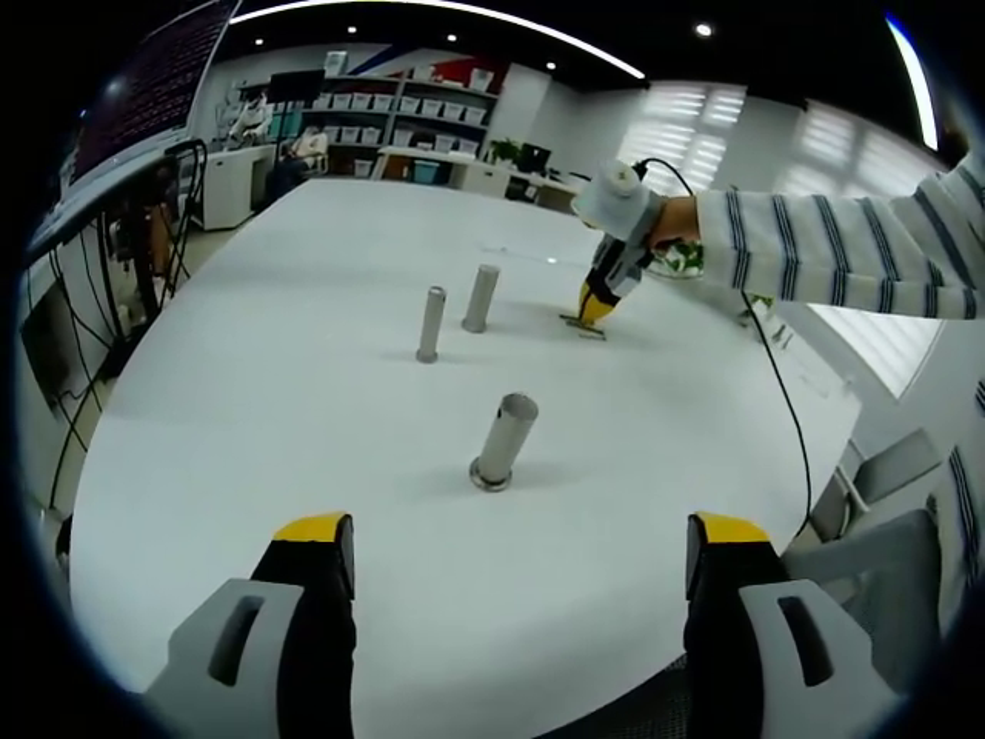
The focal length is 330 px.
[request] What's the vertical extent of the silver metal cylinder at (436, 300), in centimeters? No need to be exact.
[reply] 6 centimeters
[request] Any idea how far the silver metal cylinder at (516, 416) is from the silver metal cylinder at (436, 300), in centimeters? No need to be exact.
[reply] 12 centimeters
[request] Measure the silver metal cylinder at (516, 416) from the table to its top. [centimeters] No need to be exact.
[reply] 7 centimeters
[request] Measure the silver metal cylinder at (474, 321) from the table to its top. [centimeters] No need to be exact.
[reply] 6 centimeters
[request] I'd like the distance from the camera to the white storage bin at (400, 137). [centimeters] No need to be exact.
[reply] 368 centimeters
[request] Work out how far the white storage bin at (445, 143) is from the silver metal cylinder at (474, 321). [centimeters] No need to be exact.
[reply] 512 centimeters
